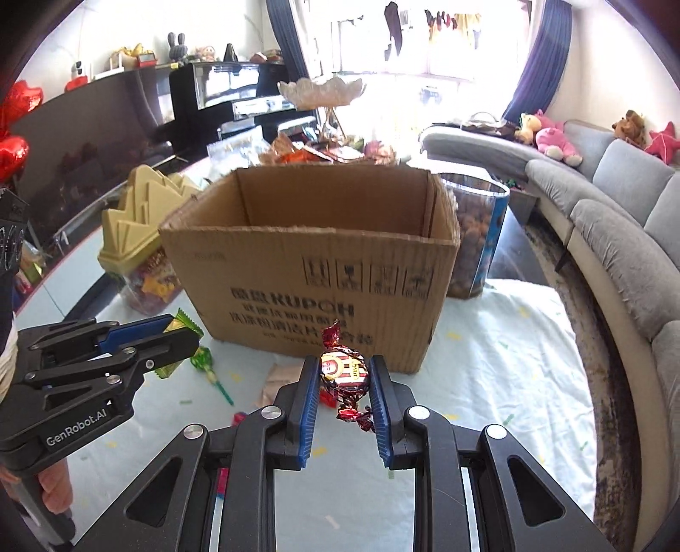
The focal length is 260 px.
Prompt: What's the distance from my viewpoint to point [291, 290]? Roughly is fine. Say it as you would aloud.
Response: Nineteen centimetres

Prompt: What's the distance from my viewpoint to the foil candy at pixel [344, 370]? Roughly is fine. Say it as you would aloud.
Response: Eleven centimetres

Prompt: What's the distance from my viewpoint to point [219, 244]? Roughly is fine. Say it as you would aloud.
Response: Seventeen centimetres

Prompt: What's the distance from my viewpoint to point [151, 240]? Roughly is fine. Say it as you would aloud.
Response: Twenty-seven centimetres

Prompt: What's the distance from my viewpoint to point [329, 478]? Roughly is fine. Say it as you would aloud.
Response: Seventeen centimetres

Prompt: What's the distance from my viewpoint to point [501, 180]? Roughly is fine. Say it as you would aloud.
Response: One hundred thirty-five centimetres

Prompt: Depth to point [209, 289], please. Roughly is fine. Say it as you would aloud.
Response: Twenty-one centimetres

